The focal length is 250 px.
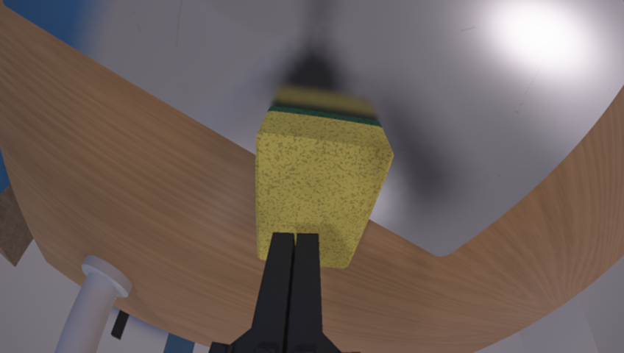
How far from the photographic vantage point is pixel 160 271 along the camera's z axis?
0.259 m

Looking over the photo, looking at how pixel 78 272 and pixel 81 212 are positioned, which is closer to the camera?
pixel 81 212

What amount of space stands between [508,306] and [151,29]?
615 millimetres

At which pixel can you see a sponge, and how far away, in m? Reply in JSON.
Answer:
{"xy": [318, 179], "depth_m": 0.119}

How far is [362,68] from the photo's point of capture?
0.118 meters

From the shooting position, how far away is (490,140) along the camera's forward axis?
0.138m

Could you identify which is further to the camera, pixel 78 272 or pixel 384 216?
pixel 78 272

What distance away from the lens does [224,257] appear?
225mm

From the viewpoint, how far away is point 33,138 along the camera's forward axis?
0.471 ft

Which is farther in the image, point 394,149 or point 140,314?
point 140,314

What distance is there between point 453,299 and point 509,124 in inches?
10.48

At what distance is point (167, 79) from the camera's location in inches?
4.78

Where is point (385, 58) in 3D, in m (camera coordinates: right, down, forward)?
(0.036, -0.059, 0.114)

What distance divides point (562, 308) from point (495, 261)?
4.342 feet

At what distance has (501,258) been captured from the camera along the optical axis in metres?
0.227

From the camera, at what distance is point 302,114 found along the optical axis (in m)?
0.129

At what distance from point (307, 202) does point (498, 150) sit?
0.442ft

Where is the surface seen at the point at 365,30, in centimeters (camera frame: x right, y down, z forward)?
(2.5, -7.0, 10.6)
